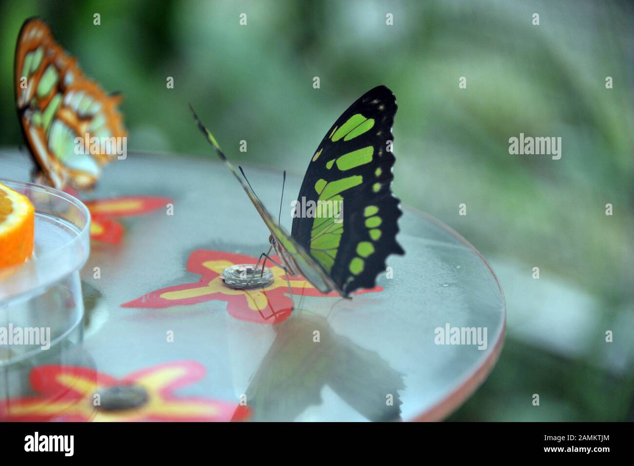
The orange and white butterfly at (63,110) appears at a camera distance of 27 cm.
